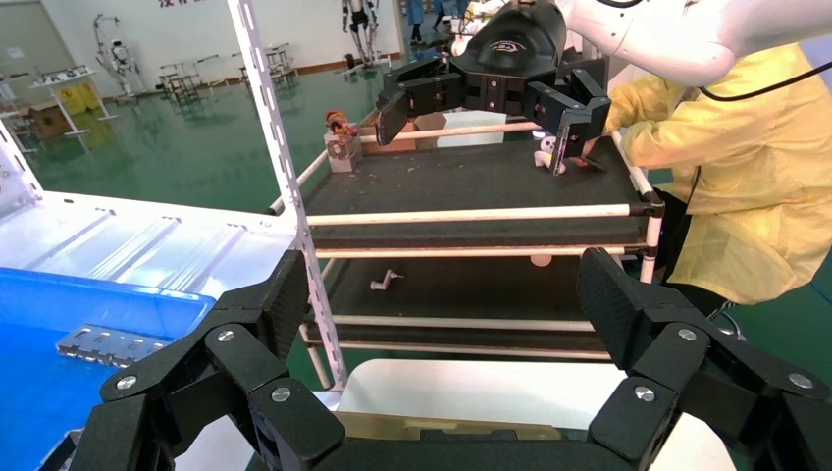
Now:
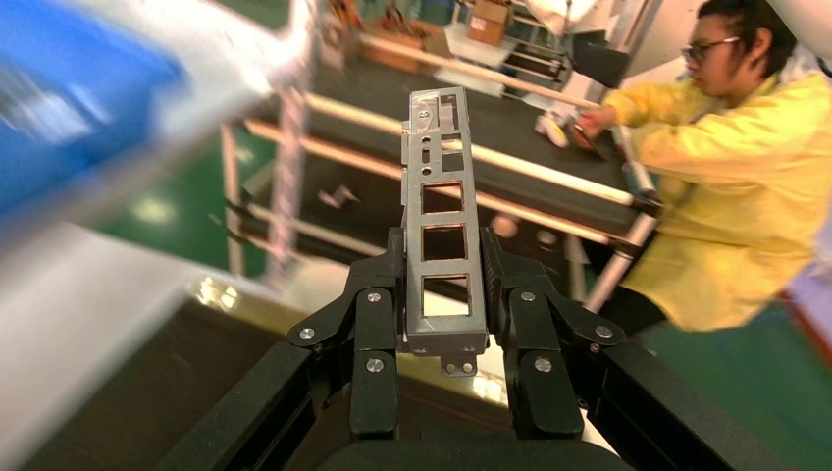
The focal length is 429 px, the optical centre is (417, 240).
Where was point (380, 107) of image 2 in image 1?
[392, 196]
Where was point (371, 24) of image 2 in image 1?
[366, 124]
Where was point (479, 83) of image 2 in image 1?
[480, 138]
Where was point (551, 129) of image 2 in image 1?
[547, 159]
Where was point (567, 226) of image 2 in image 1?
[584, 249]
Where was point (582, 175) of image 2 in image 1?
[587, 194]
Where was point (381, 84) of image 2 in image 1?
[388, 175]
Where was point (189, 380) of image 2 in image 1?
out of view
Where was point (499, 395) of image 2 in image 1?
hidden
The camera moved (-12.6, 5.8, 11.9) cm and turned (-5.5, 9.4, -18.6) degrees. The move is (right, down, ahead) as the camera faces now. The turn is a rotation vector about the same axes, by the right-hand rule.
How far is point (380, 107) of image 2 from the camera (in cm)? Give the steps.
Same point in image 1: (392, 196)
Lens distortion: small
With the camera's turn undone = (392, 196) rotated by (5.5, -9.4, 18.6) degrees = (343, 136)
Disparity in x = 343 - 380 = -37 px
Pixels from centre = 343 - 417 = -74 px
Depth = (focal length × move right - pixels from centre × move ahead) / disparity = (429 × (-12.6) - (-74) × 11.9) / (-37) = (-5405.4 - (-880.6)) / (-37) = -4524.8 / (-37) = 122.3 cm
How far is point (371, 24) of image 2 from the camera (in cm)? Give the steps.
Same point in image 1: (366, 124)
Lens distortion: small
With the camera's turn undone = (366, 124) rotated by (5.5, -9.4, 18.6) degrees = (341, 53)
Disparity in x = 341 - 371 = -30 px
Pixels from centre = 341 - 417 = -76 px
Depth = (focal length × move right - pixels from centre × move ahead) / disparity = (429 × (-12.6) - (-76) × 11.9) / (-30) = (-5405.4 - (-904.4)) / (-30) = -4501 / (-30) = 150.0 cm
